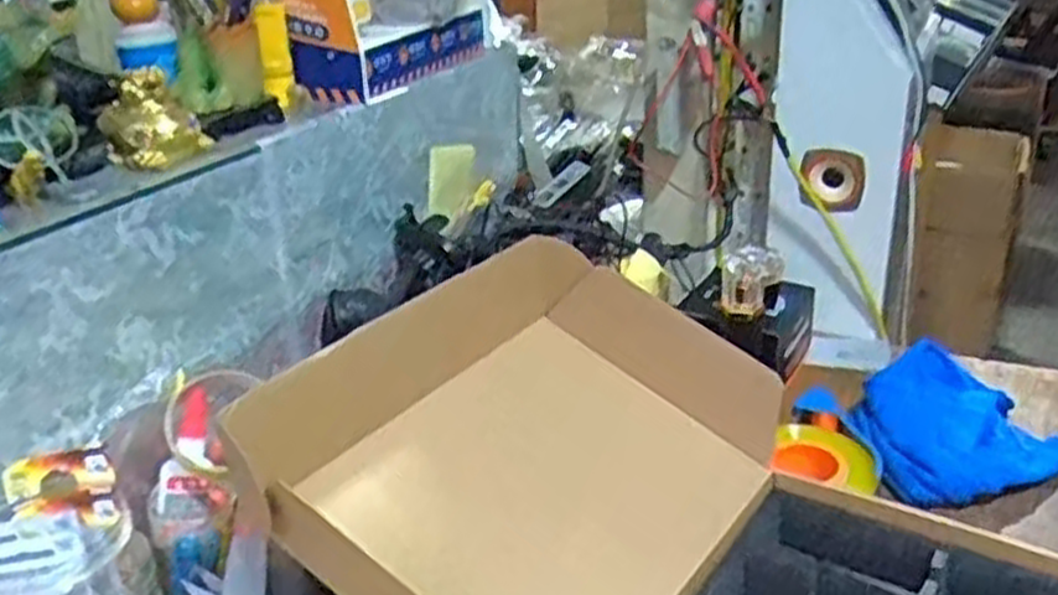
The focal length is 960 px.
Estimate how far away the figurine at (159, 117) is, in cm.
79.0
